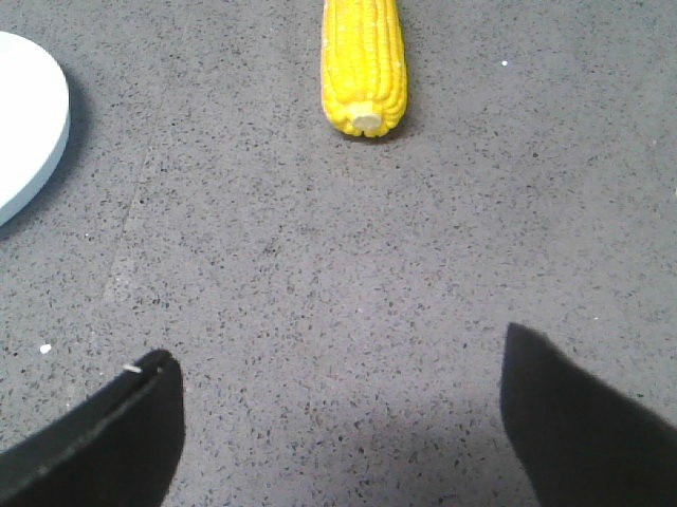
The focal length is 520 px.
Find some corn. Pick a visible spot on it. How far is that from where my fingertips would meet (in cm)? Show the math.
Where the fingertips would meet: at (348, 383), depth: about 11.7 cm
Corn: at (363, 47), depth: about 30.3 cm
Ahead = object depth - fingertip depth = 30.3 - 11.7 = 18.6 cm
Right of the fingertips: about 1.3 cm
Down from the fingertips: about -14.5 cm
Total distance = sqrt(ahead^2 + right^2 + down^2) = sqrt(18.6^2 + 1.3^2 + (-14.5)^2) = 23.6 cm
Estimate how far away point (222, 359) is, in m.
0.254
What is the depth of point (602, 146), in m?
0.318
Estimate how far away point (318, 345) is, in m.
0.257
